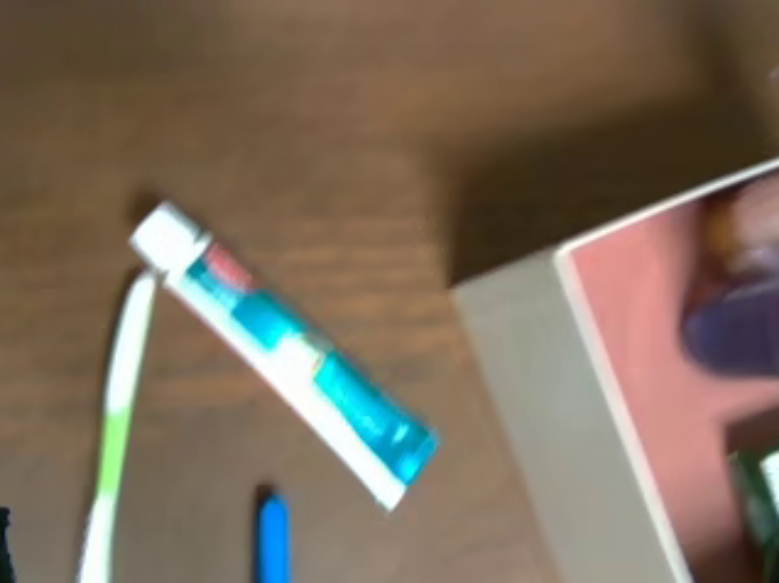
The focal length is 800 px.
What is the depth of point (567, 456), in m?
0.290
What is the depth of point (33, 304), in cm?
29.3
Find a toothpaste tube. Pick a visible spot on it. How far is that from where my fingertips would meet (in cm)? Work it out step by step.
Where the fingertips would meet: pixel (368, 543), depth ≈ 9.5 cm
Toothpaste tube: pixel (378, 439), depth ≈ 31.0 cm
Forward = object depth − fingertip depth = 31.0 − 9.5 = 21.5 cm
Right of the fingertips ≈ 0.2 cm
Down from the fingertips ≈ 3.5 cm
Total distance = √(forward² + right² + down²) = √(21.5² + 0.2² + 3.5²) = 21.8 cm
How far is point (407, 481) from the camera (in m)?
0.315
